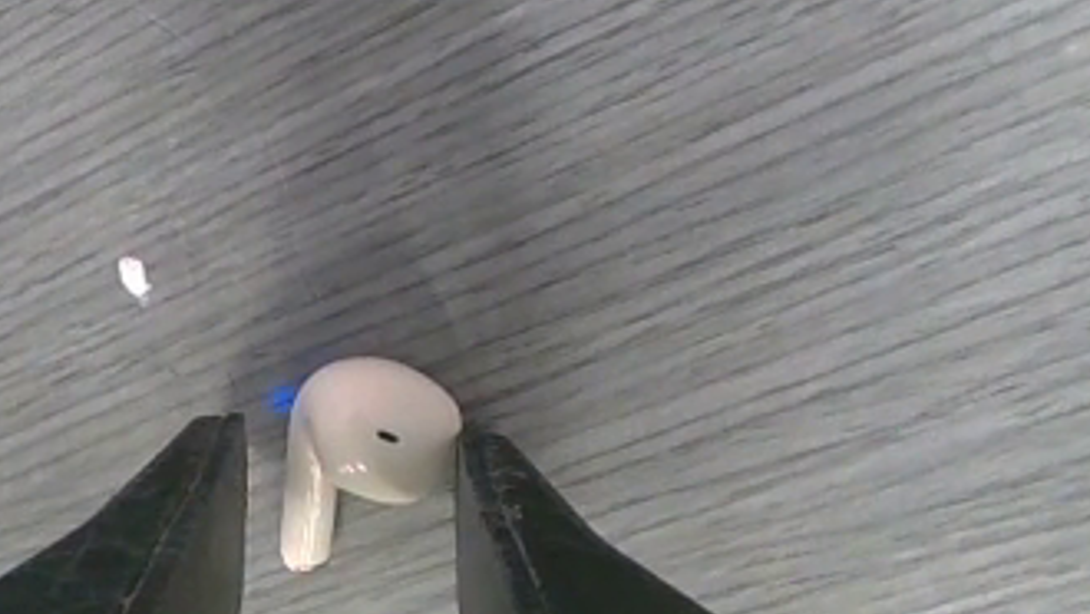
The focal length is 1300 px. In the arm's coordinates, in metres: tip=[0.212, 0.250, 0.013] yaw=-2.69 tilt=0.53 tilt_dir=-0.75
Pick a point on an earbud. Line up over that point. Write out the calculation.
Earbud: at (371, 434)
Going straight down, the gripper lands at: (348, 472)
Error right in the picture ≈ 0.004 m
Error up in the picture ≈ 0.005 m
Picture right, in the arm's axes = (cos(yaw), sin(yaw)) = (cos(-2.69), sin(-2.69)) = (-0.900, -0.436)
Picture up, in the arm's axes = (-sin(yaw), cos(yaw)) = (0.436, -0.900)
Move = error right × picture right + error up × picture up = 0.004 × (-0.900, -0.436) + 0.005 × (0.436, -0.900) = (-0.001, -0.006) m
Goal = tip + move = (0.212, 0.250) + (-0.001, -0.006) = (0.211, 0.244) m
Distance to move = √((-0.001)² + (-0.006)²) = 0.006 m
Already lined up (within 0.02 m)? 0.006 < 0.02, so yes
